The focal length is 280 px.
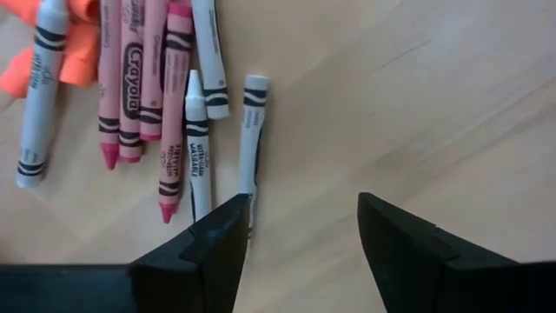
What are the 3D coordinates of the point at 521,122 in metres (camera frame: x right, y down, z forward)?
(0.094, -0.014, 0.108)

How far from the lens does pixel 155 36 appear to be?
101 millimetres

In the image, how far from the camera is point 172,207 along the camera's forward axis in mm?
126

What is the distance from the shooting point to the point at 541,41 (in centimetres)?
9.9

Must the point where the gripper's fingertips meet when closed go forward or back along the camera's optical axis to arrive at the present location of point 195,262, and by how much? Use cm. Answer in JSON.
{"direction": "back", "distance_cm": 5.1}

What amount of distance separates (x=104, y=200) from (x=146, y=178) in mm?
26

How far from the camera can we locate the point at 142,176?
0.13 m

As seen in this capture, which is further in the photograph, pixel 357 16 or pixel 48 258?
pixel 48 258

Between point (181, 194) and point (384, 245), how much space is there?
0.09m

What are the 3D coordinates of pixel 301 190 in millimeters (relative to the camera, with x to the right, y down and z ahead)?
(9, 14, 124)

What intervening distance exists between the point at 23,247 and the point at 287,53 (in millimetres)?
165

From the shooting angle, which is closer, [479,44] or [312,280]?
[479,44]

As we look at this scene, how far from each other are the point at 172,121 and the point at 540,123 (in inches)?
5.68

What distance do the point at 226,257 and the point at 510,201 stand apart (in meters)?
0.12

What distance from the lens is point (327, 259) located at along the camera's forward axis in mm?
135

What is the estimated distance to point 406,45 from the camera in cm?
10.2

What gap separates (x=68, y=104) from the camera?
11.6cm

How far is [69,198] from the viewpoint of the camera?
133mm

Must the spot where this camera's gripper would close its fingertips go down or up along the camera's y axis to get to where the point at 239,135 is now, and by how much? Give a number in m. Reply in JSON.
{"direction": "up", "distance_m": 0.029}

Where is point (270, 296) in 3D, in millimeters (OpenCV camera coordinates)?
(-5, 71, 145)

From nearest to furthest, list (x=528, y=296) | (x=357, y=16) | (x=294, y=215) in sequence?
(x=528, y=296)
(x=357, y=16)
(x=294, y=215)

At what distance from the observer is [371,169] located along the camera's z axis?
11.9cm

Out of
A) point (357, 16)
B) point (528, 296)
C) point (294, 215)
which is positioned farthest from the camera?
point (294, 215)

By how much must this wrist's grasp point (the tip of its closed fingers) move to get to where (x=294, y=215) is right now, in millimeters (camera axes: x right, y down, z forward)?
(-4, 7, 19)

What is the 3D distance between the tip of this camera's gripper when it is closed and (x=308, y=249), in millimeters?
34

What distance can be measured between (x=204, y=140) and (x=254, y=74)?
33 millimetres
